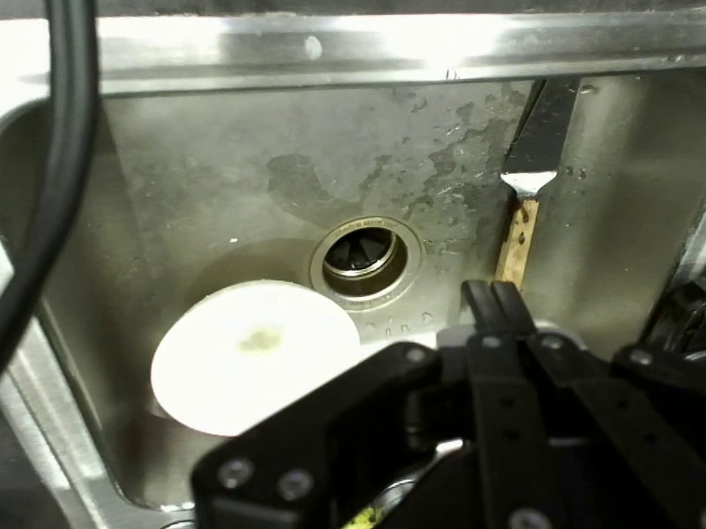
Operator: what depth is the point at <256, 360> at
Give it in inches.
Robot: 20.3 inches
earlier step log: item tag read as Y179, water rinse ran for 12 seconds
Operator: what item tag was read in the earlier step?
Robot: the item tag was Y179.
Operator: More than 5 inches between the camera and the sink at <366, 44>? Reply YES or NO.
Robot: YES
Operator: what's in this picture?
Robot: a metal sink seen from above, with a white round dish and a spatula-like tool with a wooden handle in it, and a black gripper in the foreground.
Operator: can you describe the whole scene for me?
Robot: the camera looks down into a wet stainless steel sink with an open drain near the middle. a bright white dish with a faint stain sits on the left, and a flat metal tool with a wooden handle leans at the right. black gripper parts cover the bottom of the view, and a dark cable hangs down the left side.
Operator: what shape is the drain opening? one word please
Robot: round
